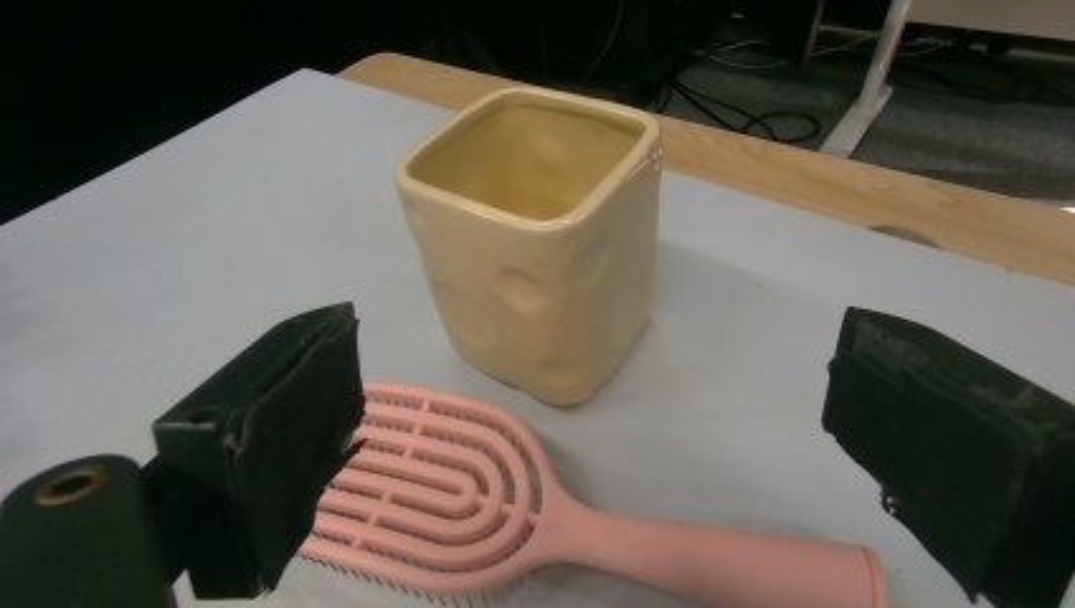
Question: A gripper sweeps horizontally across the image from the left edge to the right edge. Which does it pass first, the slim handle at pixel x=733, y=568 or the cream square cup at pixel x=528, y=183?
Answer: the cream square cup

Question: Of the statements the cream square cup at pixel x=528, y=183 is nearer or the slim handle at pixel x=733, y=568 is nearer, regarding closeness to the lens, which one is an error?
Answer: the cream square cup is nearer

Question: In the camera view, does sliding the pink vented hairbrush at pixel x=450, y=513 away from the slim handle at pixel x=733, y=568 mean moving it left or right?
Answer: left

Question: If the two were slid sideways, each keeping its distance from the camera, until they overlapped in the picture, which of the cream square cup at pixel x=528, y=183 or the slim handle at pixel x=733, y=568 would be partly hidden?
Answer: the cream square cup

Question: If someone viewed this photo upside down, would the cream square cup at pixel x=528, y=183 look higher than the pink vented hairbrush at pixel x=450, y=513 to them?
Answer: no

